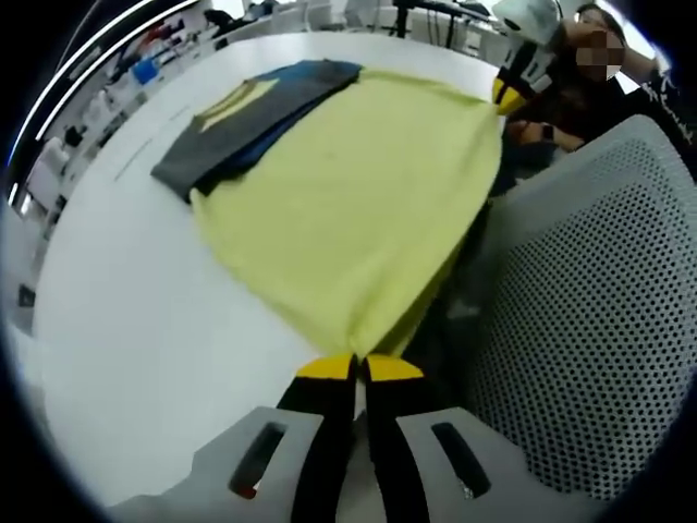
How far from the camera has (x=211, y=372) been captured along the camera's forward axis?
4.91 inches

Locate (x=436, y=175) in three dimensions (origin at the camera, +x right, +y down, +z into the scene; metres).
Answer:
(0.065, -0.067, 0.176)

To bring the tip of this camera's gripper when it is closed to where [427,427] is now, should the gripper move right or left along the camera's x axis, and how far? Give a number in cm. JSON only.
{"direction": "right", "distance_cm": 2.4}

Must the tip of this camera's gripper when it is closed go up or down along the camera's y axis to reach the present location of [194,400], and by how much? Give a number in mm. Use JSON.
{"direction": "down", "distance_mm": 56}

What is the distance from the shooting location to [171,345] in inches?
5.15

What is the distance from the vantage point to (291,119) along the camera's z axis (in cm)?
22.5

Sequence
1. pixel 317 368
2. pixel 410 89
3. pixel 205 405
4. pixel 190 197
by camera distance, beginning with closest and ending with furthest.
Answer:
1. pixel 317 368
2. pixel 205 405
3. pixel 190 197
4. pixel 410 89

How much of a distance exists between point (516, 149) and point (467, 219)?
686mm

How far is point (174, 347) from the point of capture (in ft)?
0.428

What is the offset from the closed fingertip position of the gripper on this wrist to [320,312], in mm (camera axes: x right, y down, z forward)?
(-19, -18, 7)

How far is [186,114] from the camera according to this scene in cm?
28.8

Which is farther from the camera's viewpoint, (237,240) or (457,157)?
(457,157)

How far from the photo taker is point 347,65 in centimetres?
28.1

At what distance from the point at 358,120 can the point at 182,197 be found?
0.207m

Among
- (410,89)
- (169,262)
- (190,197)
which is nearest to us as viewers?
(169,262)

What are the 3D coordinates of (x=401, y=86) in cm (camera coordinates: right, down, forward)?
(6.2, -23.8, 25.6)

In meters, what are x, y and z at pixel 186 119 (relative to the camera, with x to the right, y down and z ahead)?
(-0.310, -0.250, 0.278)

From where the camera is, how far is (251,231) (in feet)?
0.538

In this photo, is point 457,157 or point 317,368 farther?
point 457,157

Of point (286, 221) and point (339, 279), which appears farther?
point (286, 221)

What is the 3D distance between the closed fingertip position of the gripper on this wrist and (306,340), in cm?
3.0

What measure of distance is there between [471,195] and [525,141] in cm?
64.8

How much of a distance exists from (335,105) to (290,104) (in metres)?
0.061

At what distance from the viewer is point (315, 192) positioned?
175mm

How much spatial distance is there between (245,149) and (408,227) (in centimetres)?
18.3

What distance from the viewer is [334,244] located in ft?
0.508

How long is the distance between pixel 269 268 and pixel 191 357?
9.6cm
